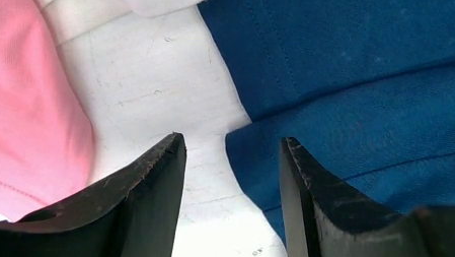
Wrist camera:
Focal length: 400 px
To reach the navy cloth located at (390, 20), the hand has to go right.
Compared with the fingertips, the pink cloth located at (10, 132) sits off to the side by 10.7 centimeters left.
The forward distance from the fingertips along the tool axis to the pink cloth located at (10, 132) is 2.5 centimeters.
